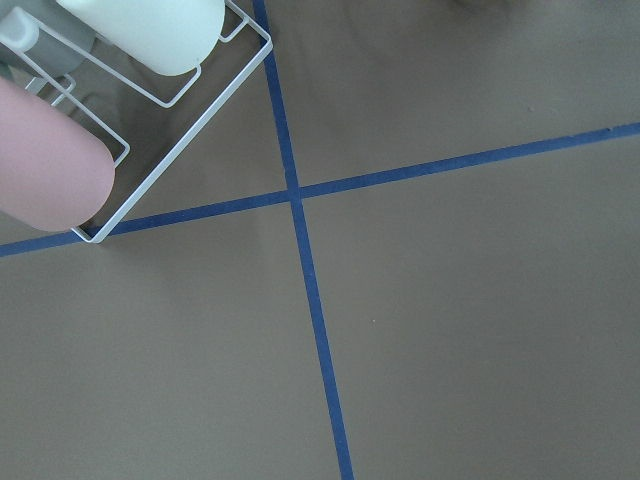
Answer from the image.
### Locate a white cup rack and estimate the distance from the camera (centimeters). Write N/A for anything that's not in the picture.
(131, 111), 39.6 cm

### So how far away from us is point (365, 51) in this picture?
approximately 39.3 cm

### Find the depth of point (495, 90).
approximately 38.8 cm

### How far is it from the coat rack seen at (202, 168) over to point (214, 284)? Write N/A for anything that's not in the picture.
N/A

